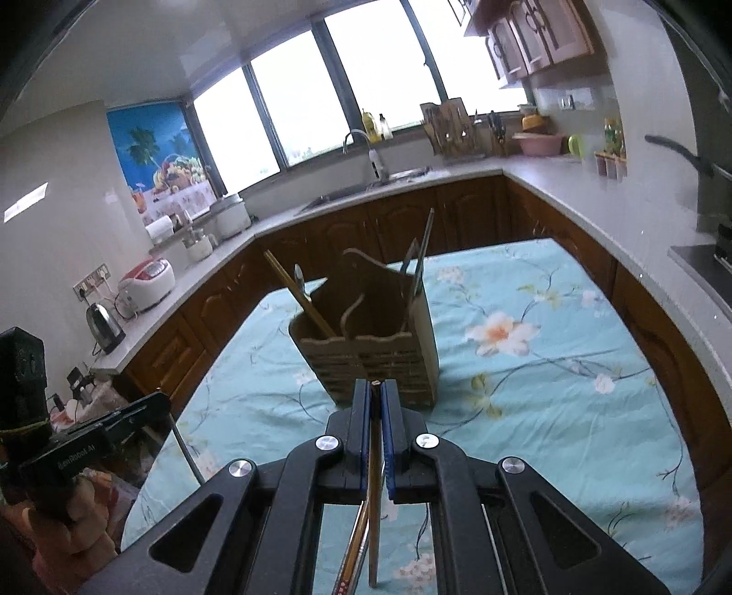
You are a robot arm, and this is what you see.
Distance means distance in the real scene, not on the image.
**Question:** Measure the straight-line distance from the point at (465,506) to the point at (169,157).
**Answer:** 2.48 meters.

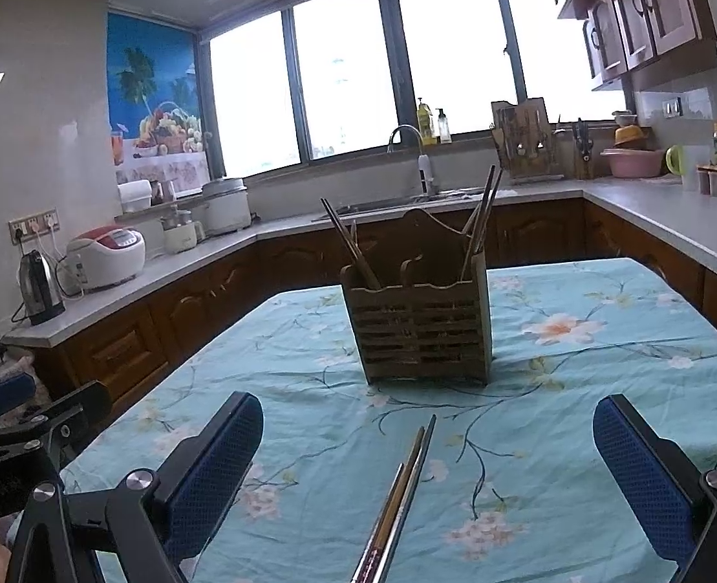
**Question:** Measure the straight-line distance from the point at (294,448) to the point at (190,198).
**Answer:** 1.94 meters.

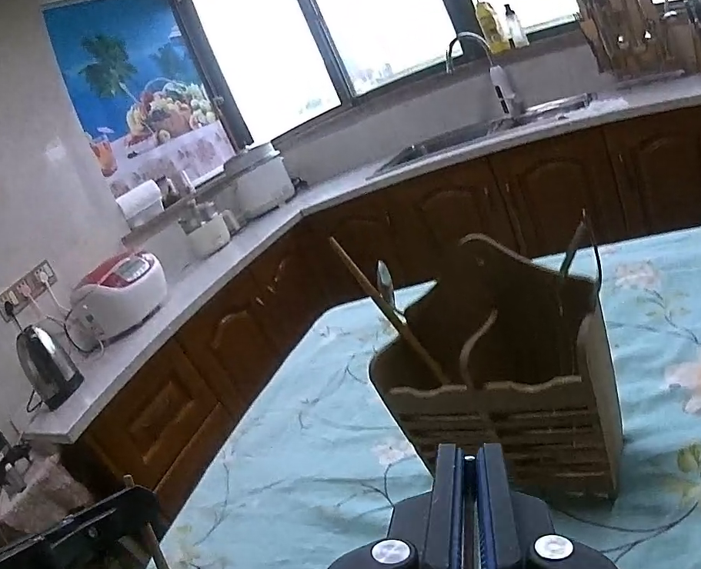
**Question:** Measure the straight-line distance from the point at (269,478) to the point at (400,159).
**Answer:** 1.51 meters.

